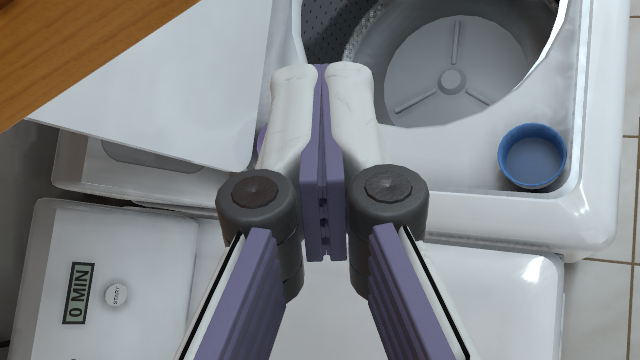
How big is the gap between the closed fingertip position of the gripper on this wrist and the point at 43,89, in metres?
0.178

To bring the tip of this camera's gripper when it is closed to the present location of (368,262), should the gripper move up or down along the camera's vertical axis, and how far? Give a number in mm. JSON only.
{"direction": "down", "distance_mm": 26}

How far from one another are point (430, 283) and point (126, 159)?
2.201 feet

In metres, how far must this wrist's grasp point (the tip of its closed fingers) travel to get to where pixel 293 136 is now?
0.022

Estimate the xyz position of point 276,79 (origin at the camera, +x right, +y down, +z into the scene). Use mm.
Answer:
(-10, -24, 132)

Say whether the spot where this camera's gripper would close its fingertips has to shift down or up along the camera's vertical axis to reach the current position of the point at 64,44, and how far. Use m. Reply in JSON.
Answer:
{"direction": "up", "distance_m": 0.046}

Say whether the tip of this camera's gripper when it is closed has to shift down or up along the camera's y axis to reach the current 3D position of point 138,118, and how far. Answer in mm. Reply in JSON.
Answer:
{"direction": "up", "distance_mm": 55}

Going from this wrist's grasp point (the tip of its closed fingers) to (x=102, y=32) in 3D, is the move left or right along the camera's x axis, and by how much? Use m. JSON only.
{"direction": "left", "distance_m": 0.092}

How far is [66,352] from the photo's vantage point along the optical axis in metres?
0.702

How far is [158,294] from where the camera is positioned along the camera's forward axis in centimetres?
77.2

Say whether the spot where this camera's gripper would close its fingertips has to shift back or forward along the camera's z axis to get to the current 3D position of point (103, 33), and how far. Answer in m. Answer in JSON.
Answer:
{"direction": "forward", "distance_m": 0.101}

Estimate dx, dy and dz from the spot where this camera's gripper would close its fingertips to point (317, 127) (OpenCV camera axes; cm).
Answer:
(-0.1, 0.0, -1.8)

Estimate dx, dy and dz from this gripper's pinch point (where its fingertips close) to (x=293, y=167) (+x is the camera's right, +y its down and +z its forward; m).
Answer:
(-0.006, 0.008, -0.024)

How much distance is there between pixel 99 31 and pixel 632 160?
4.882 feet

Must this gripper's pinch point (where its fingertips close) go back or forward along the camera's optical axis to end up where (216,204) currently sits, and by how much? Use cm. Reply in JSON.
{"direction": "back", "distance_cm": 3.5}

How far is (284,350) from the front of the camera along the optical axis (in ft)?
2.370

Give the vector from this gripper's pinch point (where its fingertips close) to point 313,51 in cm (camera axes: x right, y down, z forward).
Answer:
(-1.4, -23.9, 95.3)

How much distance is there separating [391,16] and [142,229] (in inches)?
30.17

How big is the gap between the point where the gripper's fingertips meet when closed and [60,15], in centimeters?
14.1

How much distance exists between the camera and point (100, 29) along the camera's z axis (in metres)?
0.234
